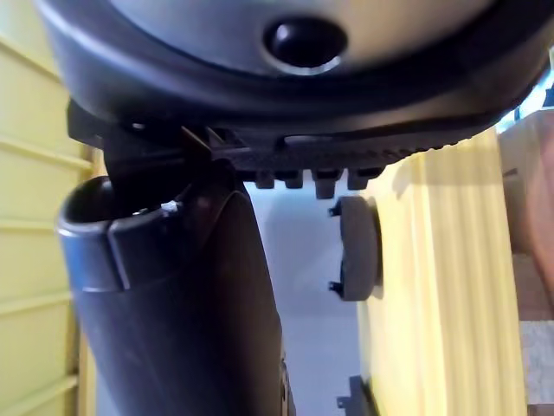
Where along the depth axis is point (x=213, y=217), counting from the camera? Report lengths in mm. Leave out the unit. 65
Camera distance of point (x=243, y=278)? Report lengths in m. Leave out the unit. 0.071
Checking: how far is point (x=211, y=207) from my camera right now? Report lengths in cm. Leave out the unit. 6.4
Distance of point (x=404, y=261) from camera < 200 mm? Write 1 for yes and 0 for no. 1
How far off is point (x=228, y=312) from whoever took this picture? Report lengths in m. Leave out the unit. 0.064
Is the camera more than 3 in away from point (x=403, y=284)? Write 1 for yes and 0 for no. 1
